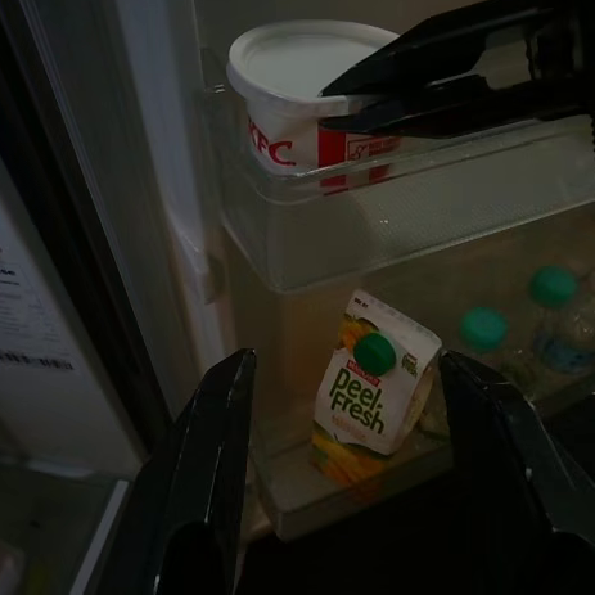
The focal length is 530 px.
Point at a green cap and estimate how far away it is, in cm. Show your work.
Pixel: (374, 354)
Edge pixels: (361, 338), (388, 370)
Size in the image = sqrt((388 - 361)^2 + (370 - 338)^2) = 42 px
Physical size ≈ 2.6 cm
Distance from the camera = focal length * physical size / size in the image = 530 * 2.6 / 42 = 32.8 cm
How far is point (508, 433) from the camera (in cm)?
7.8
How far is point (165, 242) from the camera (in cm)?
26.8
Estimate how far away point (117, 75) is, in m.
0.21
